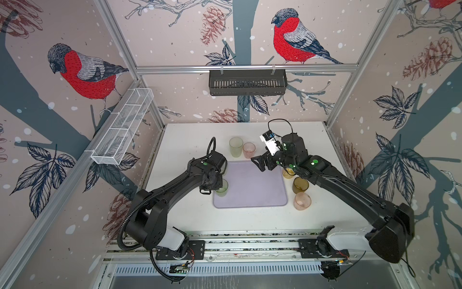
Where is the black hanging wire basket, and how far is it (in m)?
(222, 82), 0.952 m
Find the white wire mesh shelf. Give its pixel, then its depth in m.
(108, 151), 0.703 m
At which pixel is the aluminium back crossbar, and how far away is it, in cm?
(212, 69), 94.5 cm
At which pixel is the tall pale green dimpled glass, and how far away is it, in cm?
(235, 143), 98.6 cm
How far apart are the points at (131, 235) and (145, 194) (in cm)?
10.1
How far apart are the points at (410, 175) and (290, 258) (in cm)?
57.0
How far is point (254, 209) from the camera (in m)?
0.855
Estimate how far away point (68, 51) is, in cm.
59.9
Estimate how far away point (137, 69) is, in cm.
93.0
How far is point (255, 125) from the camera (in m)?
1.248
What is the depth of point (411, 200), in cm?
66.6
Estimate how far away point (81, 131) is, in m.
0.642
